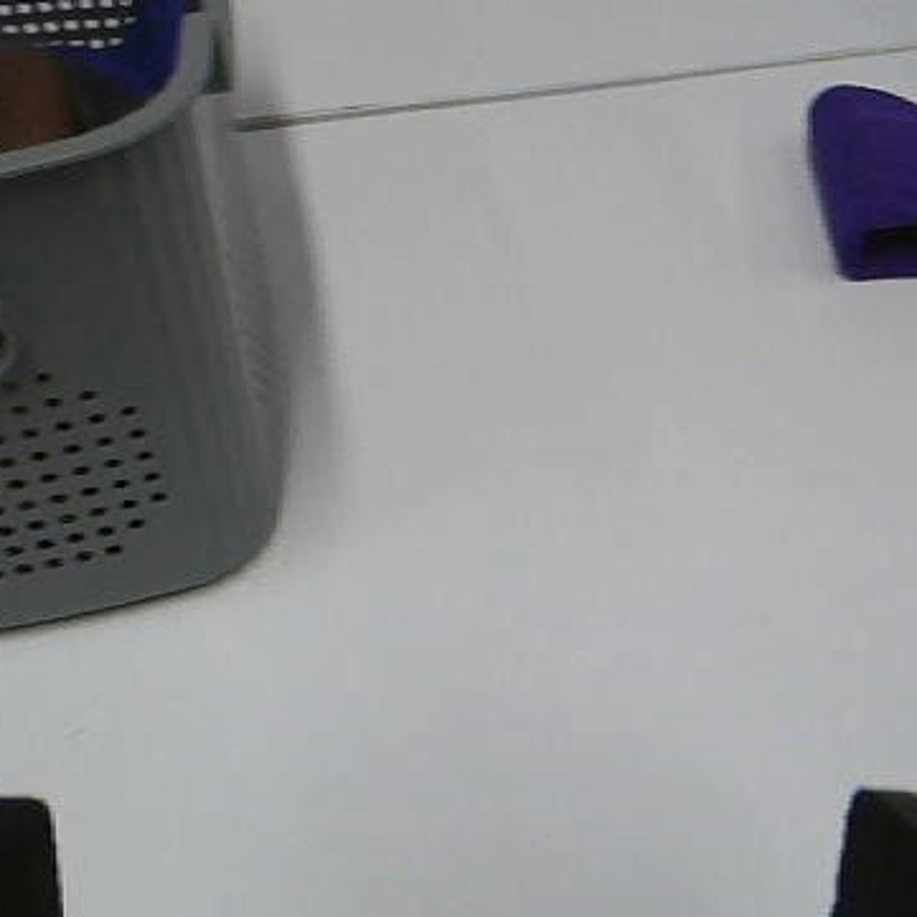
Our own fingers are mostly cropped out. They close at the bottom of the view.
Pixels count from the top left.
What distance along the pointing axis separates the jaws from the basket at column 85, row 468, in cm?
30.0 centimetres
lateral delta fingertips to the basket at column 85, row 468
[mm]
left by 115 millimetres
